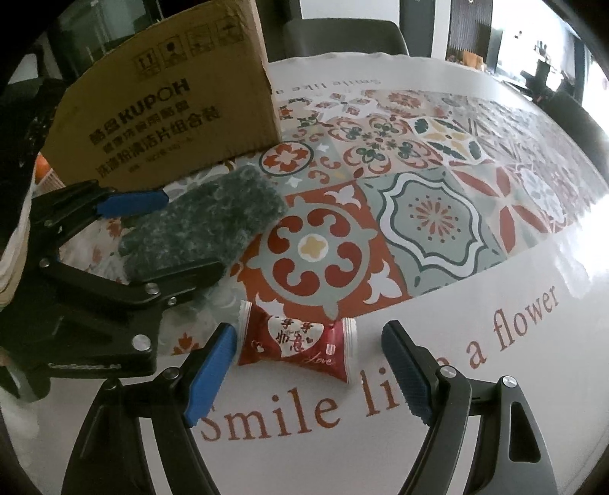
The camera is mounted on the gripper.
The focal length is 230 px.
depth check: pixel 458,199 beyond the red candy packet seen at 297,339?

yes

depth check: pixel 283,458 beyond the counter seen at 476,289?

no

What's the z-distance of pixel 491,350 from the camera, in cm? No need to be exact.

~10 centimeters

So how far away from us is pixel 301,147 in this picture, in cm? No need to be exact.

~20 centimeters

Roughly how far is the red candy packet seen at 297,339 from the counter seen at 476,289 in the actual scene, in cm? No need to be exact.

~12 centimeters

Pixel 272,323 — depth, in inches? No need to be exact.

~4 inches

